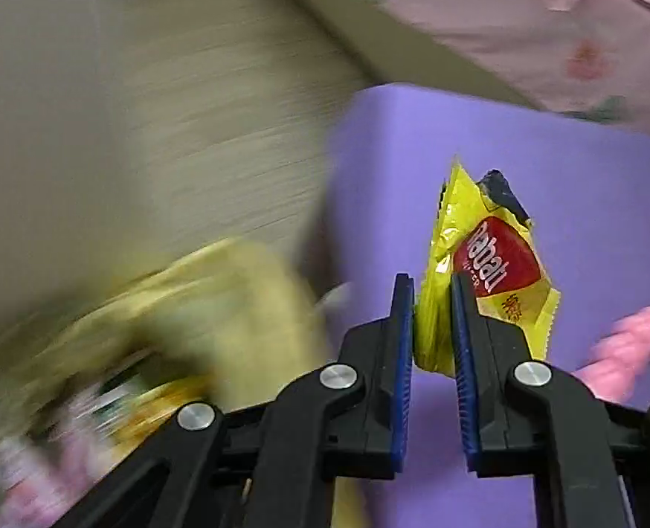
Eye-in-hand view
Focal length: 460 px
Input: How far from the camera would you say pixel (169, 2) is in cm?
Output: approx. 133.8 centimetres
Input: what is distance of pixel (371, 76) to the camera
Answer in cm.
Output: approx. 118.5 centimetres
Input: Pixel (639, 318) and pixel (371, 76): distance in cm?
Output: approx. 110.1 centimetres
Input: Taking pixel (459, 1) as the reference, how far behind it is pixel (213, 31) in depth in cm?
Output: approx. 48.4 centimetres
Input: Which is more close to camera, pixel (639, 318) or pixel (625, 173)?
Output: pixel (639, 318)
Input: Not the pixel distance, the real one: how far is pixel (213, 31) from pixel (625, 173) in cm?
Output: approx. 128.0 centimetres
